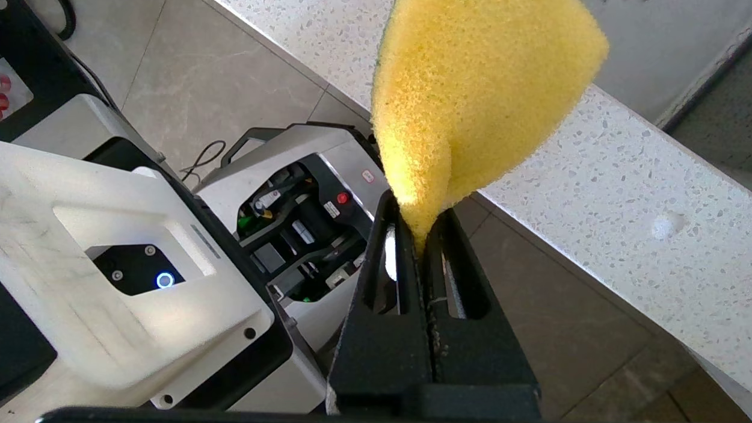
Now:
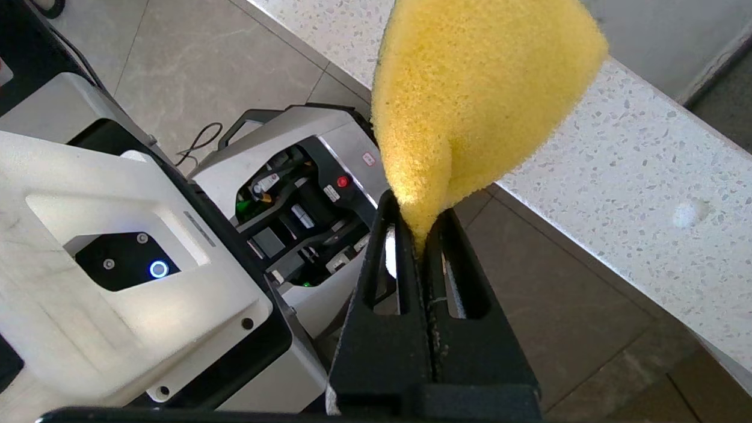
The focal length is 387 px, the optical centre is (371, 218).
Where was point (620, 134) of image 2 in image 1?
[600, 152]
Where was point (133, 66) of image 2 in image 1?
[139, 86]
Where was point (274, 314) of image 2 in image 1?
[275, 324]
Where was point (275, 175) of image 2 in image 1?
[276, 192]
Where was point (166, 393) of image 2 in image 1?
[169, 402]
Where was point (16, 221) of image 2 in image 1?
[46, 230]
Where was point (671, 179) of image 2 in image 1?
[648, 193]
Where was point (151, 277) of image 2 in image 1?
[158, 287]
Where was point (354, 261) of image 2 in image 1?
[354, 276]
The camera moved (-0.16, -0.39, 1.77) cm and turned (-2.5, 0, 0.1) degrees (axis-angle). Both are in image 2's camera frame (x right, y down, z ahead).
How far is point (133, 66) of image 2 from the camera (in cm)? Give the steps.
Match in image 1: (139, 86)
Lens distortion: small
With the camera's turn undone = (139, 86) rotated by (2.5, 0, -0.1) degrees = (135, 67)
Shift in x = 135 - 133 = 2 px, too small to triangulate
Depth ~ 168.0 cm
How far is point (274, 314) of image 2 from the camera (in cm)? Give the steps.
Match in image 1: (275, 324)
Lens distortion: small
With the camera's turn undone = (275, 324) rotated by (2.5, 0, -0.1) degrees = (276, 306)
Shift in y = 306 - 314 = -8 px, too small to triangulate
Depth ~ 39.7 cm
